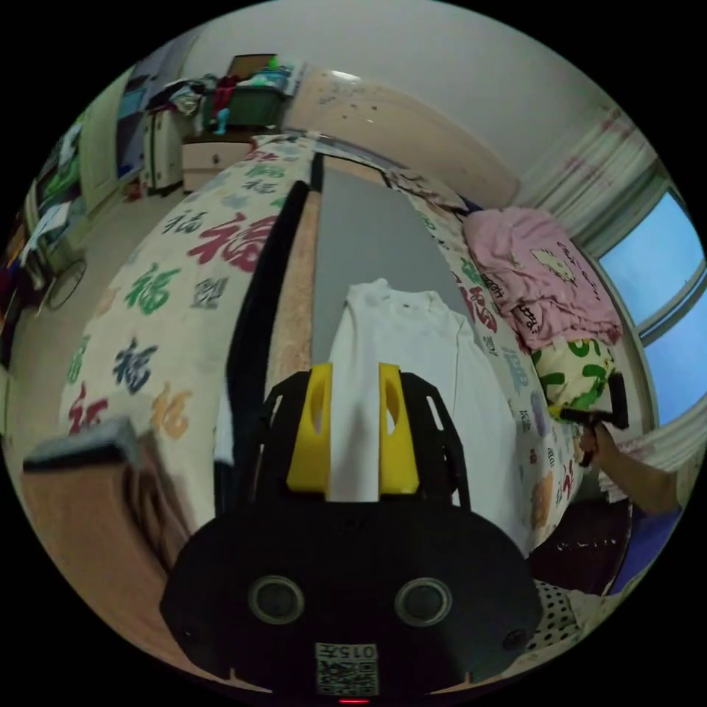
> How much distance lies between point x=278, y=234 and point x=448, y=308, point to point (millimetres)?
Around 564 mm.
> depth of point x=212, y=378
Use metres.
Around 0.290 m.
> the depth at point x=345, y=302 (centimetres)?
Around 46.3 cm.
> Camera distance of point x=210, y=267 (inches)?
Around 14.7 in.
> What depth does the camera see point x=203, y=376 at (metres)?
Around 0.286 m.
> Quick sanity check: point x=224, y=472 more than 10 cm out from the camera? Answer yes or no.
Yes.
